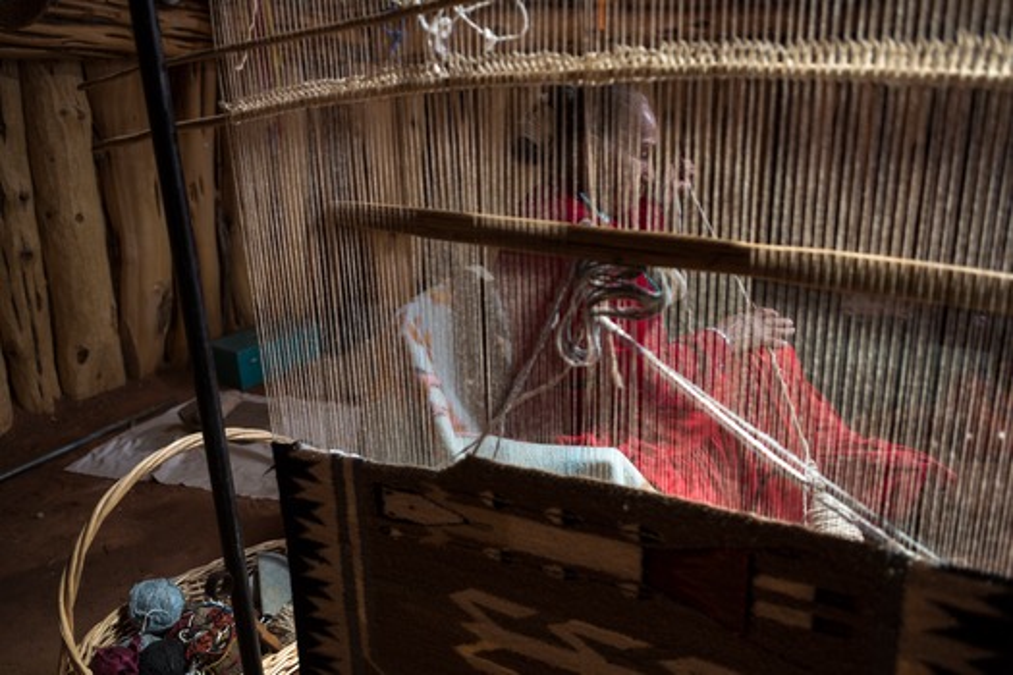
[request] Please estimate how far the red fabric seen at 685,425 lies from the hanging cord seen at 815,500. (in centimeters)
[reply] 28.1 centimeters
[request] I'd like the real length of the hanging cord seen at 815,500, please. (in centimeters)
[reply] 72.1 centimeters
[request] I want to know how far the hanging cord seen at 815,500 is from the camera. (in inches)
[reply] 87.0 inches
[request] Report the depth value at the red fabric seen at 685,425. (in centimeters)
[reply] 228.3 centimeters
